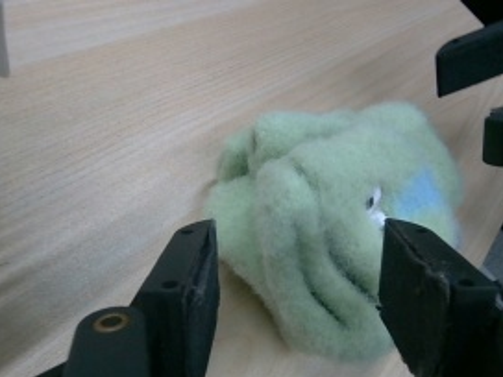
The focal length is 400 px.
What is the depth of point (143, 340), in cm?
6.2
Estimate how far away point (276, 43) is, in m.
0.221
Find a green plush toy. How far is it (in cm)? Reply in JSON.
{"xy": [326, 172], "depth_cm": 12.5}
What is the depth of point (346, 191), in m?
0.126
